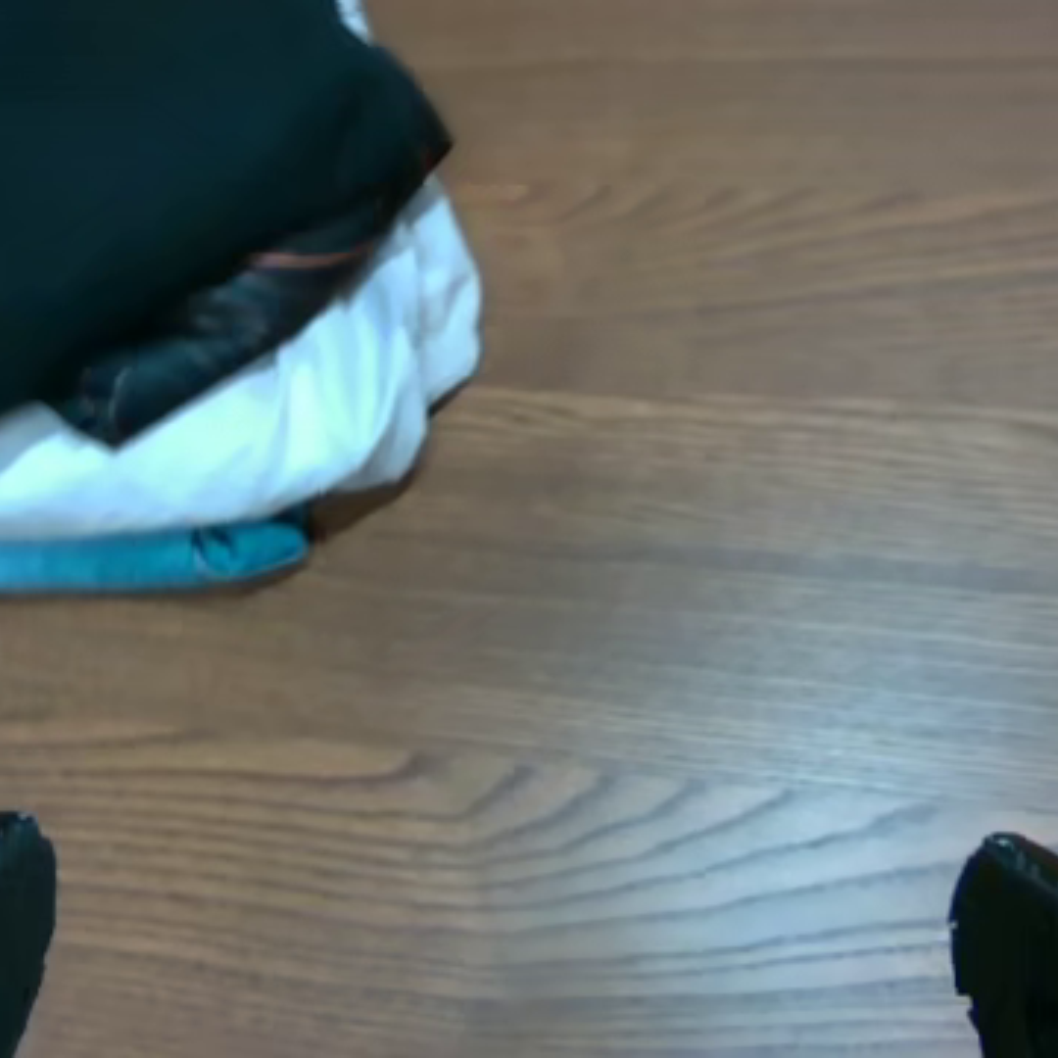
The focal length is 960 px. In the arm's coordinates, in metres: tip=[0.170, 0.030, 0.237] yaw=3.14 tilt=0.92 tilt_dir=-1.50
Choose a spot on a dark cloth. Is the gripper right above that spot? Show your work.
Dark cloth: pixel (33, 163)
Where the gripper would land: (573, 965)
Offset right in the picture ≈ -0.174 m
Offset up in the picture ≈ 0.242 m
Picture right, in the arm's axes = (cos(yaw), sin(yaw)) = (cos(3.14), sin(3.14)) = (-1.000, 0.002)
Picture up, in the arm's axes = (-sin(yaw), cos(yaw)) = (-0.002, -1.000)
Move = offset right · picture right + offset up · picture up = -0.174 · (-1.000, 0.002) + 0.242 · (-0.002, -1.000) = (0.174, -0.242) m
Goal = tip + move = (0.170, 0.030) + (0.174, -0.242) = (0.344, -0.212) m
Distance to move = √(0.174² + (-0.242)²) = 0.298 m
Lined up (within 0.02 m)? 0.298 ≥ 0.02, so no
